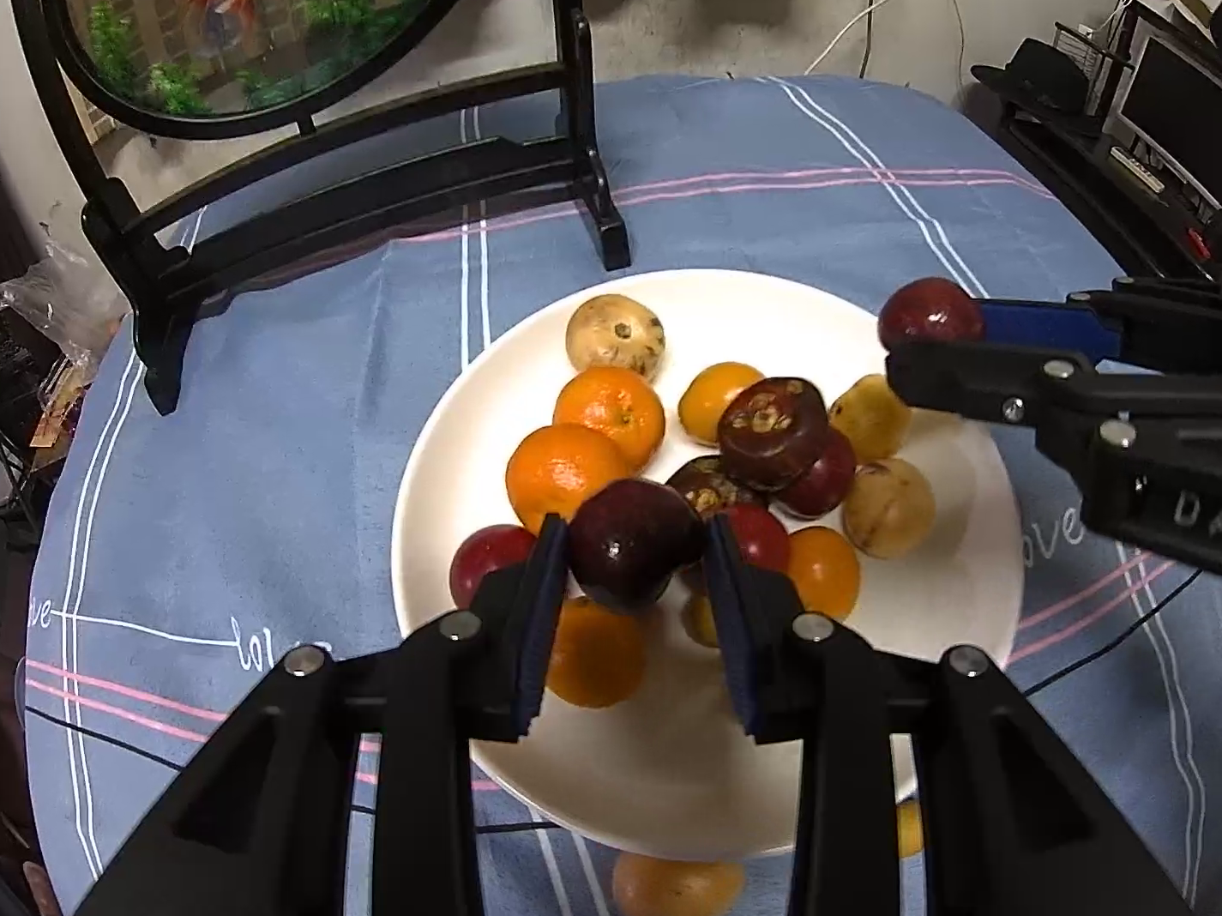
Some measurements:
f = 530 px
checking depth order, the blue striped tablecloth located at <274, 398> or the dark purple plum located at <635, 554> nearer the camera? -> Should be the dark purple plum.
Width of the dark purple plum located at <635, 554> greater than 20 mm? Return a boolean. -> True
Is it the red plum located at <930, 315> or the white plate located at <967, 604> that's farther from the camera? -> The white plate lies farther out.
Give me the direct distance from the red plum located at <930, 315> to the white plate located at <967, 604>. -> Somewhere around 131 mm.
